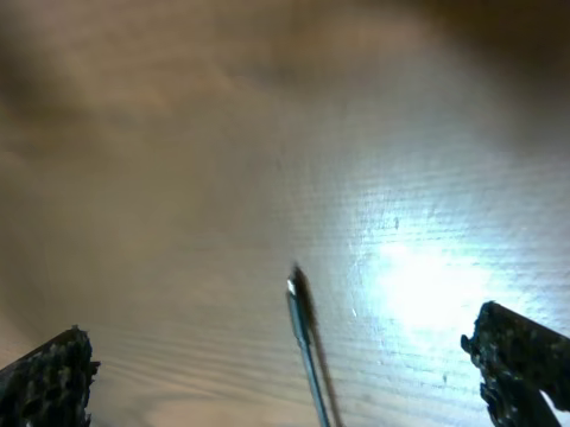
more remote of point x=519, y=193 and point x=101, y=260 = point x=101, y=260
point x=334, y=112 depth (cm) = 15.5
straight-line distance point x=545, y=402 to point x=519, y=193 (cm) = 8.1
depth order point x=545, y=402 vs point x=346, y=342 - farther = point x=346, y=342
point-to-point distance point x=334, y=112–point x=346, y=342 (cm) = 11.2
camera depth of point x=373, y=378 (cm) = 19.5
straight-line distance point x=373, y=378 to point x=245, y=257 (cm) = 8.9
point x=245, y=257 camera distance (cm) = 20.0
